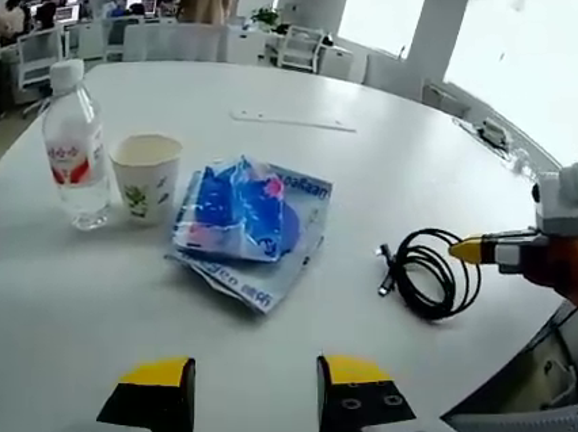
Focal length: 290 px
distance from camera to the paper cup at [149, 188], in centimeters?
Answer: 25.7 centimeters.
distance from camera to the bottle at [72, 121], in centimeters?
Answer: 19.4 centimeters.
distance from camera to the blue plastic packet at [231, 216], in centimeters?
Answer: 26.7 centimeters.
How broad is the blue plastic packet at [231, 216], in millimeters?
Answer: 108 millimeters.
